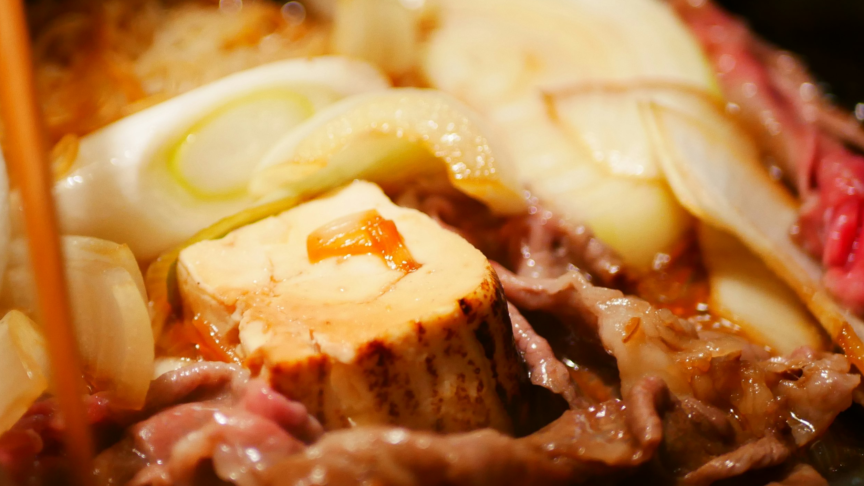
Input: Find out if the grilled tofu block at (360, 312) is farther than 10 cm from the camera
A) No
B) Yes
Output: B
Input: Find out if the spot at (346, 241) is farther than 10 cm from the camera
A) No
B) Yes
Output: B
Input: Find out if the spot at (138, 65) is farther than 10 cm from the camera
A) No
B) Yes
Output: B
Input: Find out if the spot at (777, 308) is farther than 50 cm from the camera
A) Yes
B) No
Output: B
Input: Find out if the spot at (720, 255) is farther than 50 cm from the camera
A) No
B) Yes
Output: A
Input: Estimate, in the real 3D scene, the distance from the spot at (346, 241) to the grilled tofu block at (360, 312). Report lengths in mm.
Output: 15 mm.
